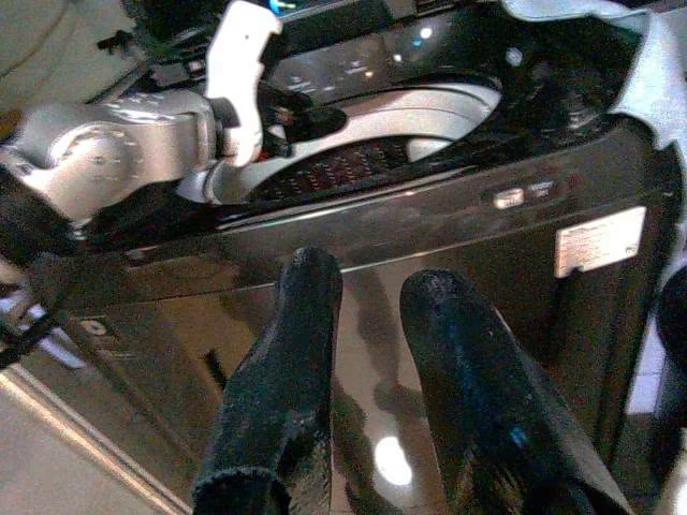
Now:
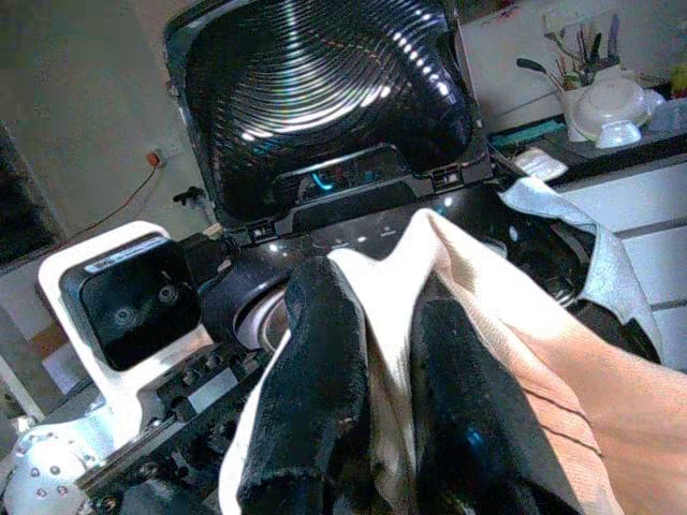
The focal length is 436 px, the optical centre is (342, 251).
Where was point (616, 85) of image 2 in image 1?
out of view
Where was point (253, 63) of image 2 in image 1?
out of view
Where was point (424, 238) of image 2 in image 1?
moved
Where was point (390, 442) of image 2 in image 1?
moved
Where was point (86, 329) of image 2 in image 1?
out of view
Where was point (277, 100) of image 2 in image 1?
out of view
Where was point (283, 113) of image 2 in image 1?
out of view
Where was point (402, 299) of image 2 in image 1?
moved
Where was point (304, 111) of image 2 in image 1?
out of view
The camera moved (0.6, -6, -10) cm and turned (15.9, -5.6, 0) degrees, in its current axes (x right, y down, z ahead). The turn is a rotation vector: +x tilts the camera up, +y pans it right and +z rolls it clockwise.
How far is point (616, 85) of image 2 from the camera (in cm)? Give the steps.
Same point in image 1: out of view, so can't triangulate
Depth by eye: about 116.5 cm
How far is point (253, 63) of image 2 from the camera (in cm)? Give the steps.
Same point in image 1: out of view, so can't triangulate
Depth by eye: about 71.8 cm
